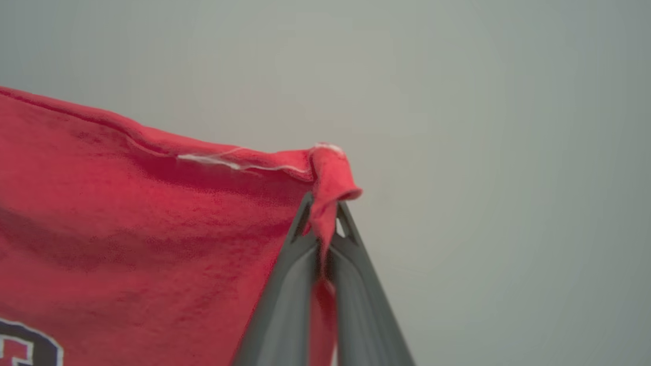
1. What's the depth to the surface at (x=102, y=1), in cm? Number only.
29.0
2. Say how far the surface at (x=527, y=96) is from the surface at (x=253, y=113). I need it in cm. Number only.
28.5
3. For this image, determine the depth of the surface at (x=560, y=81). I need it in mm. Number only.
290
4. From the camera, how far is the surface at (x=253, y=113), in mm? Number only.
312
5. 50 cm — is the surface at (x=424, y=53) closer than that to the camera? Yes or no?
yes
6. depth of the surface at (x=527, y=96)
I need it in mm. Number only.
293
